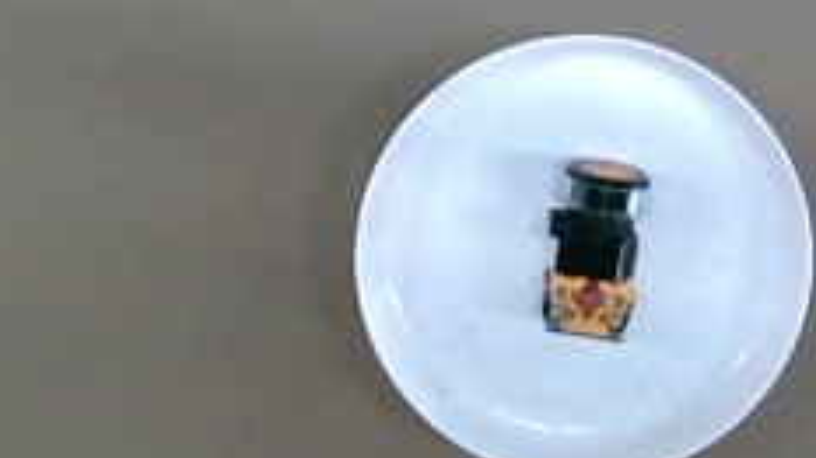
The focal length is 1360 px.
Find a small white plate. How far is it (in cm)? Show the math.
Location: (467, 183)
Endpoints: (355, 258), (810, 258)
Size in pixels = 810 - 355 = 455 px
Real size ≈ 18.6 cm
Distance from the camera = focal length * real size / size in pixels = 1360 * 18.6 / 455 = 55.6 cm
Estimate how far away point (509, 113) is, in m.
0.557
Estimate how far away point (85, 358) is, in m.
0.576
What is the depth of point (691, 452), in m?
0.555
